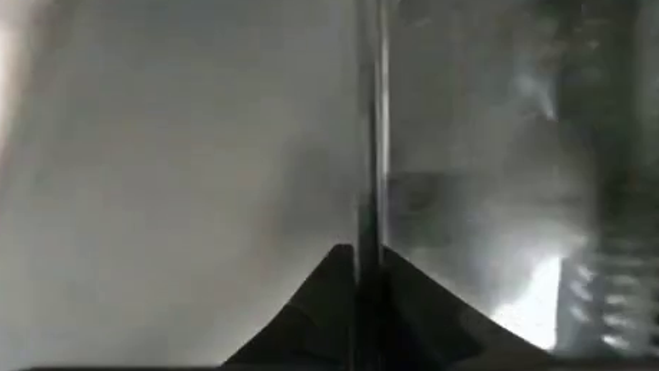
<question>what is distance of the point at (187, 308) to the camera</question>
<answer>177 millimetres</answer>
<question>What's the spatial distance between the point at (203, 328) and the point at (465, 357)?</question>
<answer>137 millimetres</answer>
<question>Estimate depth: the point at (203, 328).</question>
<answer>177 millimetres</answer>
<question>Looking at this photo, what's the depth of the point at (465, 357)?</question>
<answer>61 millimetres</answer>
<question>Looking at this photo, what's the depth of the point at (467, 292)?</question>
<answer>169 millimetres</answer>
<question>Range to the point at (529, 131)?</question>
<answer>176 millimetres</answer>
